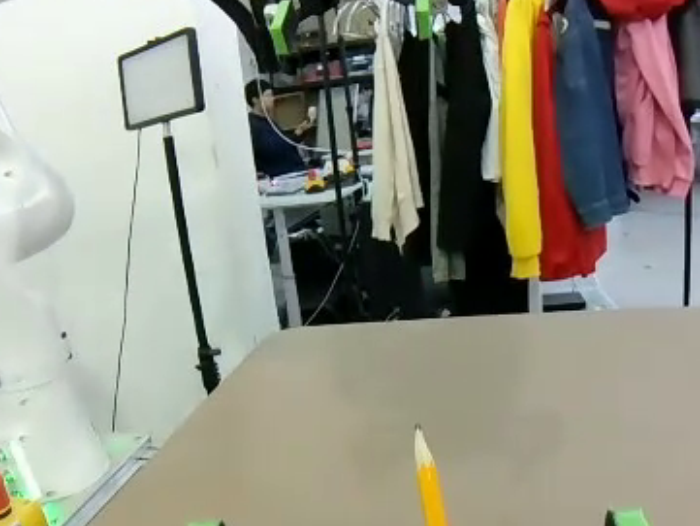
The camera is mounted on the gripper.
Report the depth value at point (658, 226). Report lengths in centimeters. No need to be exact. around 516cm
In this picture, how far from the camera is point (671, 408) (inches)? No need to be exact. around 22in
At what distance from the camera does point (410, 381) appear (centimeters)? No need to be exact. around 70cm
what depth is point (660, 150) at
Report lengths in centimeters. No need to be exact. around 178cm
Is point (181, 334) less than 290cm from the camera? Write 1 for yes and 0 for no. 1
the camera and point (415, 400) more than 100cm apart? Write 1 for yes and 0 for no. 0
